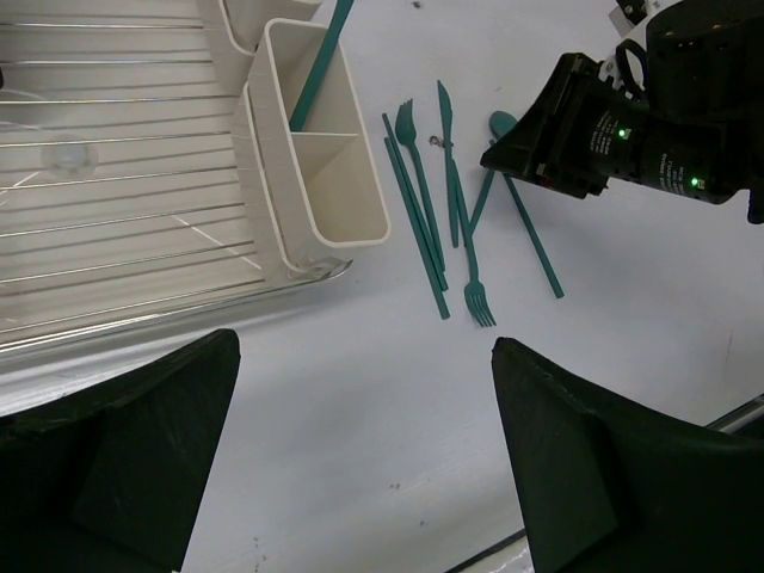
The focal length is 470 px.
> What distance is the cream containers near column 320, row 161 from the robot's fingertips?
16.2cm
